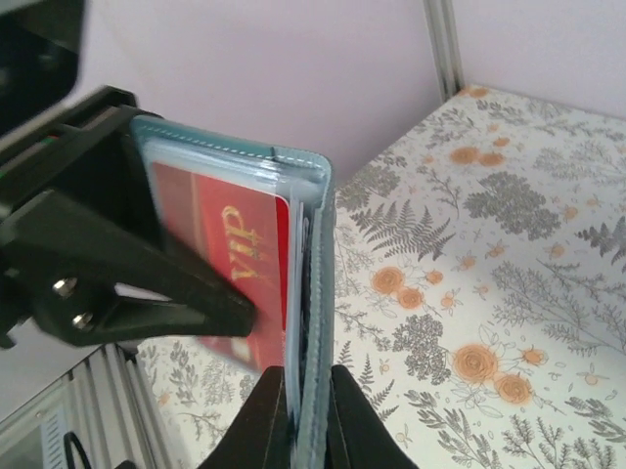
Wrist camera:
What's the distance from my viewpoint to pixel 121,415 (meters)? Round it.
0.54 m
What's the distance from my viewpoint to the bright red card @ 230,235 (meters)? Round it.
0.13 m
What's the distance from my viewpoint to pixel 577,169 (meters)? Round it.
0.54 m
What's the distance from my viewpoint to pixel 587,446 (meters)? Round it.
0.35 m
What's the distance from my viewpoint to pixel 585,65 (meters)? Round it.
0.56 m
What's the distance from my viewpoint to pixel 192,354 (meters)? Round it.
0.57 m
